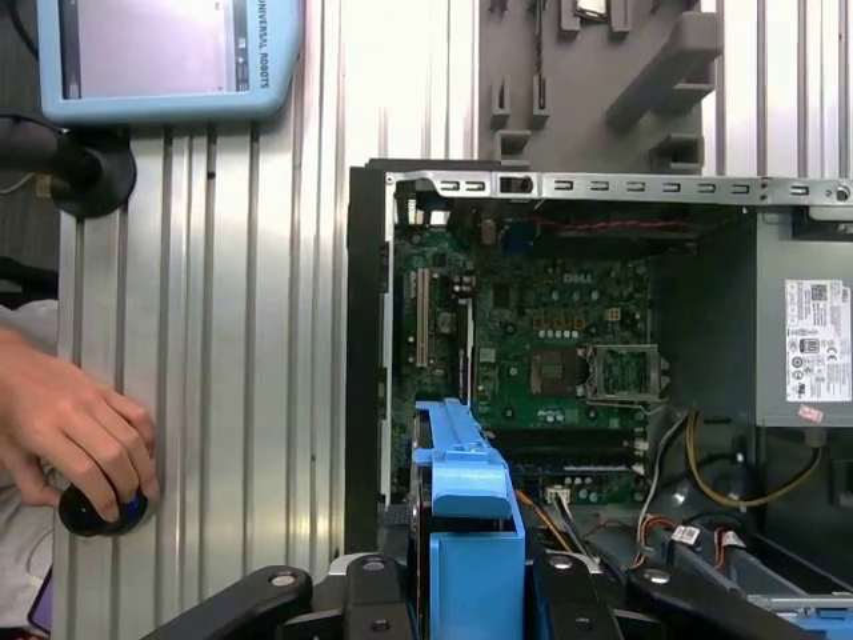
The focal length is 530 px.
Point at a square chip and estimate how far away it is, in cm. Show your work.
Position in the image: (557, 372)
Endpoints: (531, 372), (587, 372)
Size in the image = 587 - 531 = 56 px
Real size ≈ 5.0 cm
Distance from the camera = focal length × real size / size in the image = 530 × 5.0 / 56 = 47.3 cm
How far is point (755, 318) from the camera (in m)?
0.336
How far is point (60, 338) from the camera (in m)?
0.482
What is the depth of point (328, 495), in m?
0.482
